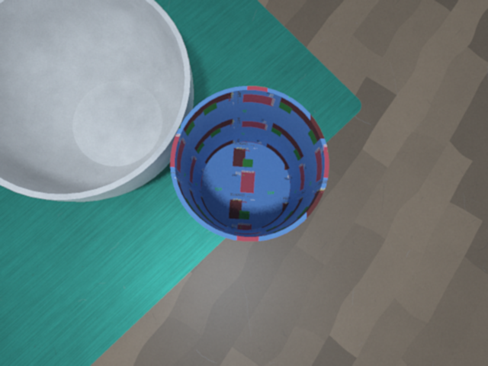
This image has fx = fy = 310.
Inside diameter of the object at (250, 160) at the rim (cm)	9.6 cm
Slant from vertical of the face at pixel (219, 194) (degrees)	90 deg
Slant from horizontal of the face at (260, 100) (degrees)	90 deg
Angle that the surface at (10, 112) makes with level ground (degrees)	72 deg
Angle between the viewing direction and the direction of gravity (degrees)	8 deg
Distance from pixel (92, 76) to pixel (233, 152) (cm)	16.3 cm
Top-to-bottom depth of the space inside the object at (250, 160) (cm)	11.2 cm
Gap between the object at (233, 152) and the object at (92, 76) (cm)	0.7 cm
